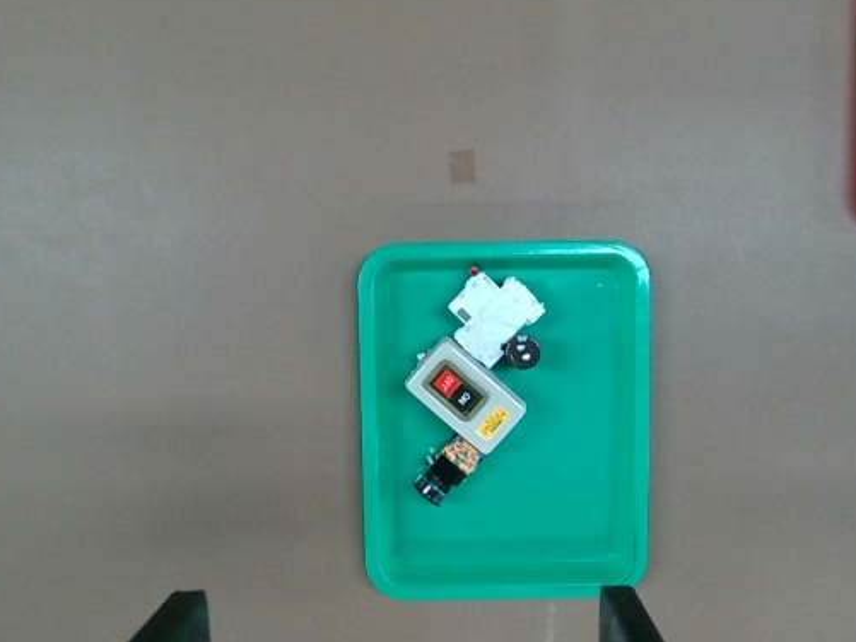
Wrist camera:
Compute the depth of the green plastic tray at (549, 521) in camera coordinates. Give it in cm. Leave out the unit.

63.8

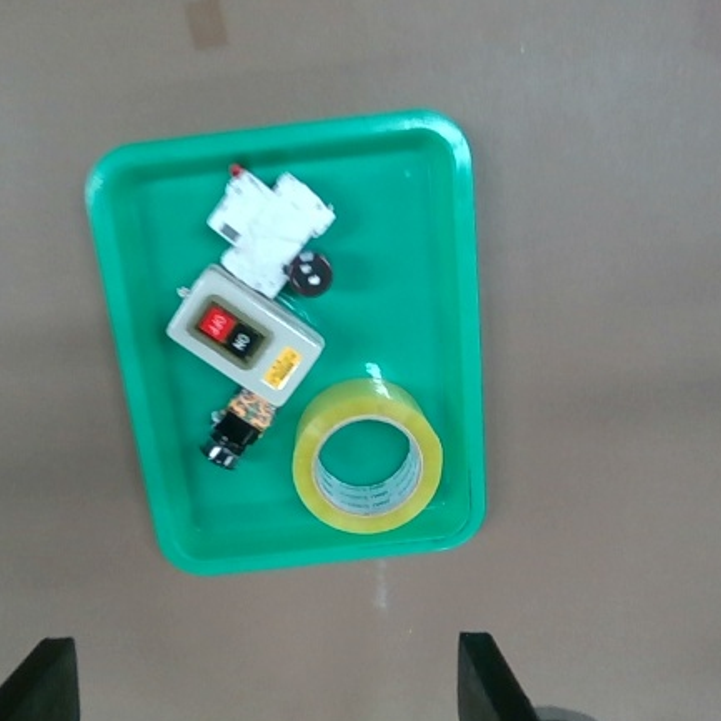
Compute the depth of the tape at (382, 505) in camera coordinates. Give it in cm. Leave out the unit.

49.9

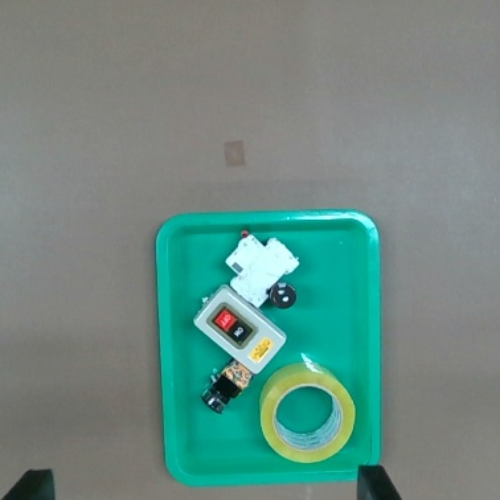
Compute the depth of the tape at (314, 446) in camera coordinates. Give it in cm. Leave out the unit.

61.0

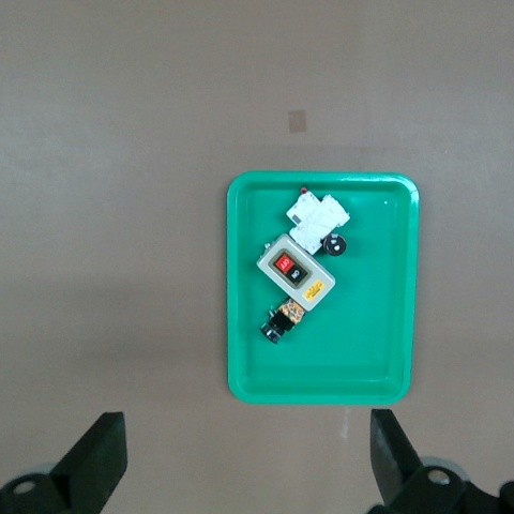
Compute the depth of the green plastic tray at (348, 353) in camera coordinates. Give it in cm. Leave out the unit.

61.7

